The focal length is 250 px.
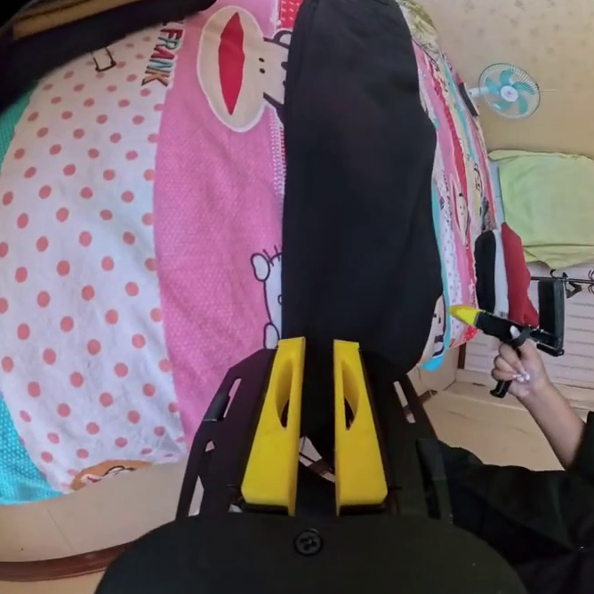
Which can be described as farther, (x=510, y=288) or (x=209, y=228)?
(x=510, y=288)

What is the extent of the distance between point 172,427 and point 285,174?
202 millimetres

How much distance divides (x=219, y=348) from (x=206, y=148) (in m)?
0.136

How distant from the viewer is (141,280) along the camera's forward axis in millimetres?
128

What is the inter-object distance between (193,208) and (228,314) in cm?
7.1

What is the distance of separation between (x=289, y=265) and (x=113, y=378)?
0.453 ft

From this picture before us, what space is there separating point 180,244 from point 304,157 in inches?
5.06

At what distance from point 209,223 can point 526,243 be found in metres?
2.205

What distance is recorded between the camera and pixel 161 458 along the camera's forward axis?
0.136 m

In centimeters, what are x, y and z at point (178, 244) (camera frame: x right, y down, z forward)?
(-7.1, -3.3, 14.3)

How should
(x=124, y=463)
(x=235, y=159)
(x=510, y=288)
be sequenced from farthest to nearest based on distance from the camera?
(x=510, y=288), (x=235, y=159), (x=124, y=463)

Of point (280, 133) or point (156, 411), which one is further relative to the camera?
point (280, 133)

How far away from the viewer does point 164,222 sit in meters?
0.139

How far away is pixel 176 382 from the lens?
13.5 centimetres

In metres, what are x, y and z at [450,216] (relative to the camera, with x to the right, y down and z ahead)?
(0.347, -0.201, 0.512)

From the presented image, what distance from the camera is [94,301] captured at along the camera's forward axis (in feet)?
0.364

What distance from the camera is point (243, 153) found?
0.577 ft

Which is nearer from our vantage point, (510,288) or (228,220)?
(228,220)

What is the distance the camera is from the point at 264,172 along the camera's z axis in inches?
7.34

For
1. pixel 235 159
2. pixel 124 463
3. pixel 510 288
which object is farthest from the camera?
pixel 510 288

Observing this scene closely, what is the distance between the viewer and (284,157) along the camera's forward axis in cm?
19.9

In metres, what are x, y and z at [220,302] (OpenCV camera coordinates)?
(-0.048, 0.003, 0.157)

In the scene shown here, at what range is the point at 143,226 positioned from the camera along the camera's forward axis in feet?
0.428
